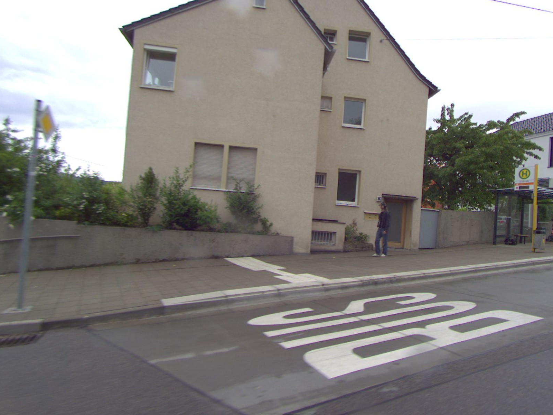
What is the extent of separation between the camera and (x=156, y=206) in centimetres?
1148

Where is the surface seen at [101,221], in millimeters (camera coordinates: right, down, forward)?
(-4728, 368, 9457)

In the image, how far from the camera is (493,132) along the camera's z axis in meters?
17.5

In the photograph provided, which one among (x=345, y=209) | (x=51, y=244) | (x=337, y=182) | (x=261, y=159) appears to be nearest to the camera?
(x=51, y=244)

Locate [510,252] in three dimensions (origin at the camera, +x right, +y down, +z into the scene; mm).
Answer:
(8361, 1548, 11740)

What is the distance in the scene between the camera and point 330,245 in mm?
12977

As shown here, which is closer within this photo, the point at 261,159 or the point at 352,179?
the point at 261,159

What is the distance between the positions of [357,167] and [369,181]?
80 cm

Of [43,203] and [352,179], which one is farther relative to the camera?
[352,179]

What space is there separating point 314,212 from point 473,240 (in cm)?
864

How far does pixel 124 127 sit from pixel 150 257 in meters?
4.59

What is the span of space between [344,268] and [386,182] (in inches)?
285

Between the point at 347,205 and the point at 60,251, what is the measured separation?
10.2 m

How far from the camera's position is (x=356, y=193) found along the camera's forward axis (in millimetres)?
14575

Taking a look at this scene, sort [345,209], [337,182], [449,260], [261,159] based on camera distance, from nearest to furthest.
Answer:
[449,260] → [261,159] → [345,209] → [337,182]

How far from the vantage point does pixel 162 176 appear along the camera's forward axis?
11.6 meters

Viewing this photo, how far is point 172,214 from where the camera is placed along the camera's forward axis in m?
10.1

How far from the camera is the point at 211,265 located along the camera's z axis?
352 inches

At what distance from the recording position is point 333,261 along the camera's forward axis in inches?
374

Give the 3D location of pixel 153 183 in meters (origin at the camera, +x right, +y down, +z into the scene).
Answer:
(-3.56, -0.68, 10.07)

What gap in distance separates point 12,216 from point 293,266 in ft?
22.6

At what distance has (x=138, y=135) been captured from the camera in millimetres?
11578

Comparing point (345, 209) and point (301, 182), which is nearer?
point (301, 182)
